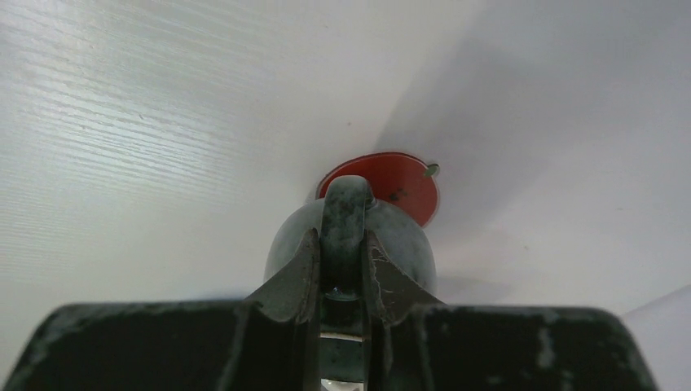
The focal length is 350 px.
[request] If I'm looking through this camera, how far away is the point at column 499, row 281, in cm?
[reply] Maybe 33.6 cm.
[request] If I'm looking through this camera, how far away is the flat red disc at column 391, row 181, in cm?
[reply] Maybe 21.7 cm.
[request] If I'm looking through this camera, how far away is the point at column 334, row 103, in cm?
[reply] Maybe 17.4 cm.
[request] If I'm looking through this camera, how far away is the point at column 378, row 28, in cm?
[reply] Maybe 14.9 cm.
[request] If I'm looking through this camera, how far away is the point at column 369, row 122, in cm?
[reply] Maybe 18.5 cm.
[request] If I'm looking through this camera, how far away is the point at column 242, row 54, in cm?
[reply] Maybe 15.2 cm.
